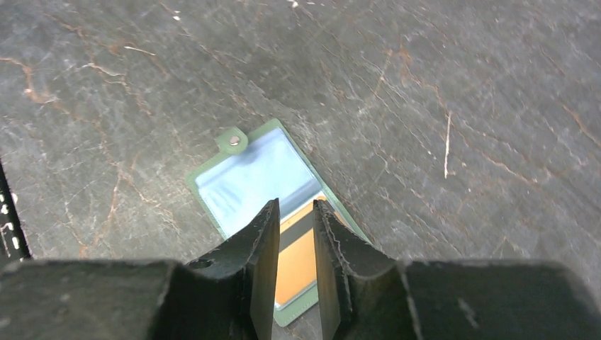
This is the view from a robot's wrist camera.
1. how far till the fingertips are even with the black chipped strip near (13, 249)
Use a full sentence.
The remaining forward travel before the fingers are even with the black chipped strip near (13, 249) is 3.4 cm.
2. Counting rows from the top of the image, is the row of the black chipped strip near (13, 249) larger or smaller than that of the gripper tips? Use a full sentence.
The row number is larger for the black chipped strip near (13, 249).
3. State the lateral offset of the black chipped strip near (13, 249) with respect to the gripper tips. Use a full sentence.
Compared with the fingertips, the black chipped strip near (13, 249) sits off to the side by 25.1 cm left.
